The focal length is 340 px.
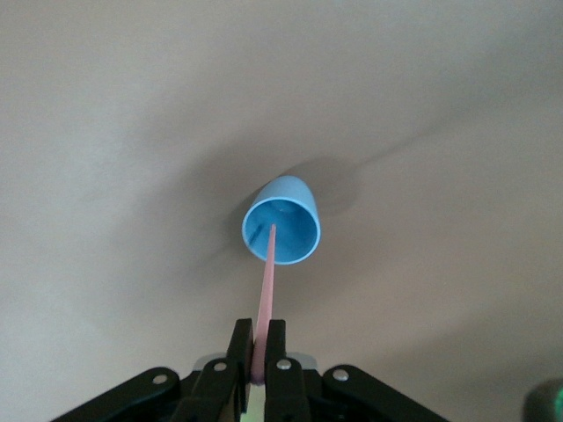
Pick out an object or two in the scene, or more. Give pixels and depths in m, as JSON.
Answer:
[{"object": "small light-blue handleless cup", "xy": [282, 220], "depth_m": 0.395}, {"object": "thin pale-pink chopstick", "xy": [266, 300], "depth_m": 0.184}]

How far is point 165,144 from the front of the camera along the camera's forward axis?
16.34 inches

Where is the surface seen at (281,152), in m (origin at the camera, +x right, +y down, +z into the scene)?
(-0.002, -0.072, 0.411)

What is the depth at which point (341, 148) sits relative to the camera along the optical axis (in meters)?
0.41

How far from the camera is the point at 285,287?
1.619 ft

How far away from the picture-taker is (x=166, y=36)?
365mm

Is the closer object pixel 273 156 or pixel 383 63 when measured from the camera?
pixel 383 63

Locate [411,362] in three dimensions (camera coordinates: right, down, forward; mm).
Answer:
(205, 242, 543)

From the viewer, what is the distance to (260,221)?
37.6 cm

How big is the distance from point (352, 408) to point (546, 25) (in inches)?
16.47

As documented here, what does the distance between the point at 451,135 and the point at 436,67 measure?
0.258 feet

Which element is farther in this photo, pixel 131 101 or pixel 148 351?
pixel 148 351

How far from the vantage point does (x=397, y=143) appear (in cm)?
39.8

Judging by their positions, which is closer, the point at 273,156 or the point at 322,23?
the point at 322,23

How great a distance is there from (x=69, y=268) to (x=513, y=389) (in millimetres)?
726

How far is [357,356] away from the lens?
0.54 m

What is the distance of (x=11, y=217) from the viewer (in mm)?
472

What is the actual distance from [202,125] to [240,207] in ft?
0.37
